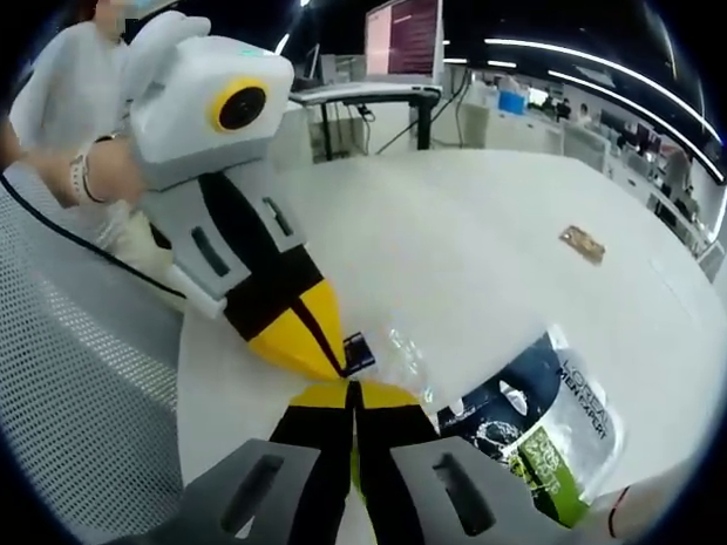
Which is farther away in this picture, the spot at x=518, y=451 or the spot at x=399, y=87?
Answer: spot at x=399, y=87
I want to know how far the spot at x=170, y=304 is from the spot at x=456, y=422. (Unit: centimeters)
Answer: 22.5
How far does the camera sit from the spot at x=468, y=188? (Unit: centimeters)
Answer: 30.8
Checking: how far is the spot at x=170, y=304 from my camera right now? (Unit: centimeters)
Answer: 16.4
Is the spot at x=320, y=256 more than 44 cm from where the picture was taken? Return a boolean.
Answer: False
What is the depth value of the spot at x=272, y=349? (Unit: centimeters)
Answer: 10.0
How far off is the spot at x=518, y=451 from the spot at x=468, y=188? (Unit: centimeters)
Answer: 31.2
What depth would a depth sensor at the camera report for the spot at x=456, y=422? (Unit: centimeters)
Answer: 10.2
